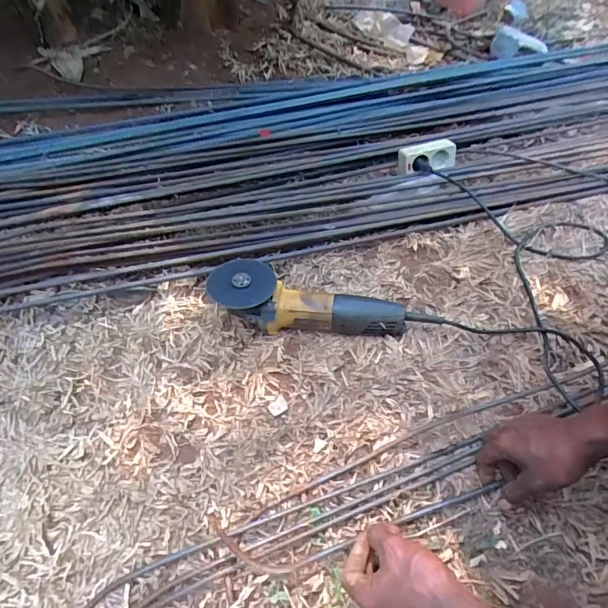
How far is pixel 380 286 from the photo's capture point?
776 mm

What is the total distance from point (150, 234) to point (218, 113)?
418 millimetres

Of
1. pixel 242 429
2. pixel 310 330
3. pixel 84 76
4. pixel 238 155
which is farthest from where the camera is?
pixel 84 76

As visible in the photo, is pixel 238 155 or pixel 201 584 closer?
pixel 201 584

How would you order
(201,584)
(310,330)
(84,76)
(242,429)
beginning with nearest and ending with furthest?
(201,584)
(242,429)
(310,330)
(84,76)

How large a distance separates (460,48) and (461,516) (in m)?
1.40

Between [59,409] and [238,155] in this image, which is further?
[238,155]

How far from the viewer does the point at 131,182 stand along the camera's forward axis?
92.6 centimetres

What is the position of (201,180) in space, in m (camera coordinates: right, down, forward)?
(-0.210, -0.254, 0.946)

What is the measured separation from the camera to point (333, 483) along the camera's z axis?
59.4 cm

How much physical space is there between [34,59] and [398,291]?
3.375ft

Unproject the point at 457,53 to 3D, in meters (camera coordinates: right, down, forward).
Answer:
(0.467, -0.763, 1.399)

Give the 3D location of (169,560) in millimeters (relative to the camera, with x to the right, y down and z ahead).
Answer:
(-157, 298, 535)

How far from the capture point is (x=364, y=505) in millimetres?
570

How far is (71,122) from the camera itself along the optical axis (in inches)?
40.03

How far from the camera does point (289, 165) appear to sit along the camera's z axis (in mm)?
976

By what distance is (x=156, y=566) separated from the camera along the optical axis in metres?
0.53

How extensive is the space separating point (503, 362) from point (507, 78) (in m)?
0.92

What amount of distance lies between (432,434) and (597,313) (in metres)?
0.36

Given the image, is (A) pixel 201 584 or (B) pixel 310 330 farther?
(B) pixel 310 330

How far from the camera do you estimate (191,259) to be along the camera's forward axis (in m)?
0.80

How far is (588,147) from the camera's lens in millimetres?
1034

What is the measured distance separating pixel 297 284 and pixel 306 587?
1.489 feet
